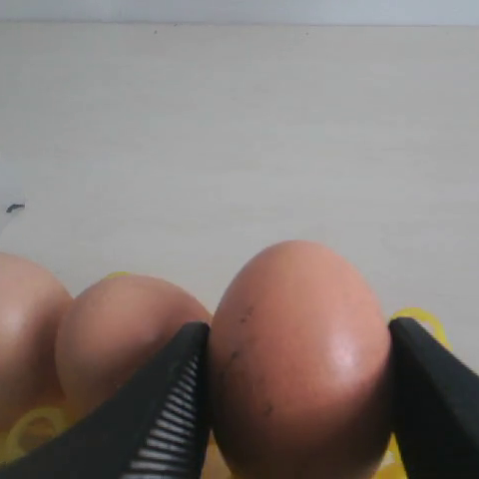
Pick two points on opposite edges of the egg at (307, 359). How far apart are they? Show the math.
Actual size ≈ 3.7 cm
Edges: (208, 359), (389, 359)
Size in pixels = 389 − 208 = 181 px
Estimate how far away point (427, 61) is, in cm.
32.7
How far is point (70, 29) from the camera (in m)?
0.387
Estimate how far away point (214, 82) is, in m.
0.325
